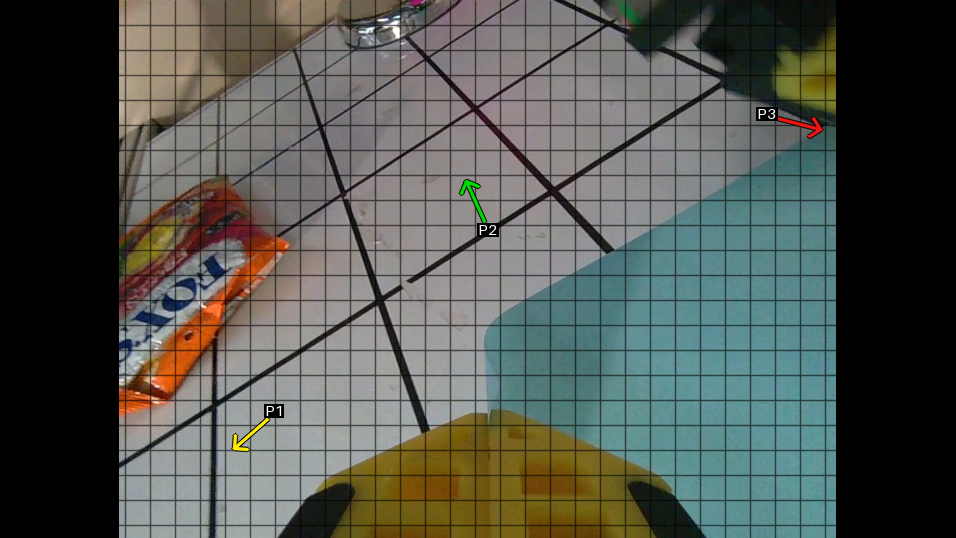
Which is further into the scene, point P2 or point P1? It's point P2.
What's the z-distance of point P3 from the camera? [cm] Depth: 17.7 centimeters.
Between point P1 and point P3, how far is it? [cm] About 28.7 centimeters, straight-line.
